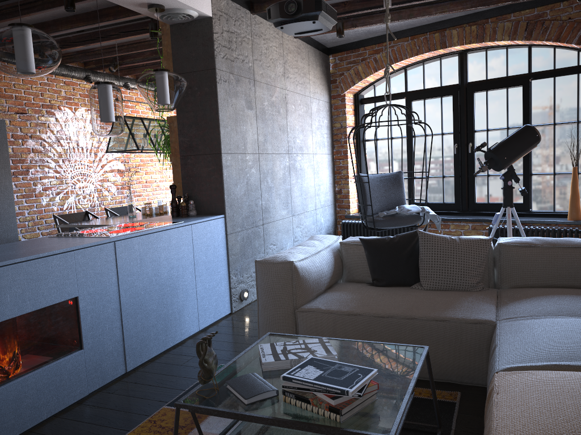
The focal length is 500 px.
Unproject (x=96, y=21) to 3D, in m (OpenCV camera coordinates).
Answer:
(-1.78, -1.83, 4.61)

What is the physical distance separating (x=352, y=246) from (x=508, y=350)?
5.12 feet

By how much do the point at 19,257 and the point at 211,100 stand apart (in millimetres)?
2109

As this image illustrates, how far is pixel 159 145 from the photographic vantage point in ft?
15.3

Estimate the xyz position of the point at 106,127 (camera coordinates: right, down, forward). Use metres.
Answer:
(-1.14, -0.58, 3.13)

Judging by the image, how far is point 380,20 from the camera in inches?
202

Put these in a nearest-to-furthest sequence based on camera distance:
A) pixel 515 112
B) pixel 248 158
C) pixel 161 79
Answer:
pixel 161 79 → pixel 248 158 → pixel 515 112

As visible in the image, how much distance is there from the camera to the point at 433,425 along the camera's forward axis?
2.21m

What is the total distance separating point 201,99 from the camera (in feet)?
13.4

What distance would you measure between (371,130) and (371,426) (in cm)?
4341

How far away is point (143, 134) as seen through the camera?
554 cm

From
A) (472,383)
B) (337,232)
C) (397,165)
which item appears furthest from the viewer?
(397,165)

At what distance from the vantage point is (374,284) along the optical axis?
3.31m

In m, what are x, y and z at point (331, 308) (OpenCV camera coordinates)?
(0.24, 0.52, 2.94)

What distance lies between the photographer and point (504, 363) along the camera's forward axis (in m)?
2.03

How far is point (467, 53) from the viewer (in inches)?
227

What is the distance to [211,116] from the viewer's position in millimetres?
4073

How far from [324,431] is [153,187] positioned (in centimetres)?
696

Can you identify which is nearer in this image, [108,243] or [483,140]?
[108,243]

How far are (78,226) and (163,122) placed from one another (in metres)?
1.66

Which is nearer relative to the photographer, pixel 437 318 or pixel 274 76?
pixel 437 318

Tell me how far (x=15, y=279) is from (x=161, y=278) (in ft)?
3.63

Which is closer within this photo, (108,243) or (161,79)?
(108,243)
